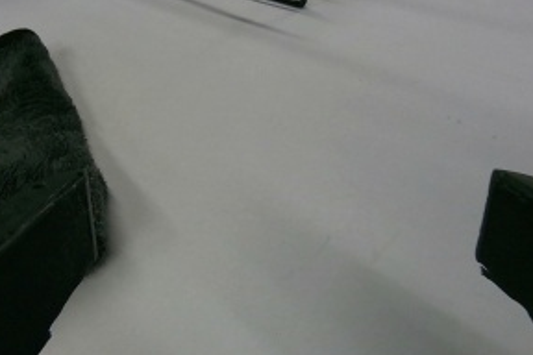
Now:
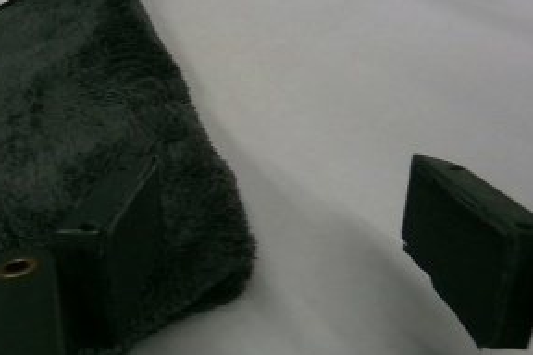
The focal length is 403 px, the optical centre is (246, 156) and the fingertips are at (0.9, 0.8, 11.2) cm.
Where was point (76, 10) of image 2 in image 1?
out of view
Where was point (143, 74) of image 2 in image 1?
[43, 113]
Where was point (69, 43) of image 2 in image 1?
out of view
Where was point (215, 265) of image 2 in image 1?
[93, 258]
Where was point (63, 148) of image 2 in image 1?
out of view
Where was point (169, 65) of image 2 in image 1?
[66, 106]
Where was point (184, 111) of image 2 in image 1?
[70, 137]
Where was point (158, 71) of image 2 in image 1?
[56, 110]
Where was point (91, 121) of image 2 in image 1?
out of view
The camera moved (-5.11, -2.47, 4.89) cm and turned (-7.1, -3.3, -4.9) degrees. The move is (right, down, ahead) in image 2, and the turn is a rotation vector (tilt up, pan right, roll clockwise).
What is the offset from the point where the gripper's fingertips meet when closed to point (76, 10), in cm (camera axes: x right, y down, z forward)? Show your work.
Match in image 1: out of view, so can't triangulate
Depth by eye ≈ 21.0 cm
Right of the camera = (x - centre x) · depth / focal length = (76 - 246) · 21.0 / 403 = -8.9 cm
Down from the camera = (y - centre y) · depth / focal length = (10 - 156) · 21.0 / 403 = -7.6 cm
From the fingertips = (right, down, depth) - fingertips = (-8.9, -7.6, 21.0) - (0.9, 0.8, 11.2) = (-9.8, -8.4, 9.8) cm
If I closed now, would that point be between the fingertips? no
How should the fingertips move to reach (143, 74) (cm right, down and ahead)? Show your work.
Match in image 1: (43, 113)
Lens distortion: small
Corrected for the turn = (43, 113) rotated by (7.1, 3.3, 4.9) degrees = (73, 47)
Disparity in x = 73 - 143 = -70 px
Pixels from centre = 73 - 246 = -173 px
Depth = (focal length · move right - pixels from centre · move ahead) / disparity = (403 · (-5.11) - (-173) · 4.89) / (-70) = (-2059.33 - (-845.97)) / (-70) = -1213.36 / (-70) = 17.3 cm
Right of the camera = (x - centre x) · depth / focal length = (143 - 246) · 17.3 / 403 = -4.4 cm
Down from the camera = (y - centre y) · depth / focal length = (74 - 156) · 17.3 / 403 = -3.5 cm
From the fingertips = (right, down, depth) - fingertips = (-4.4, -3.5, 17.3) - (0.9, 0.8, 11.2) = (-5.3, -4.3, 6.1) cm
If I closed now, would that point be between the fingertips? no
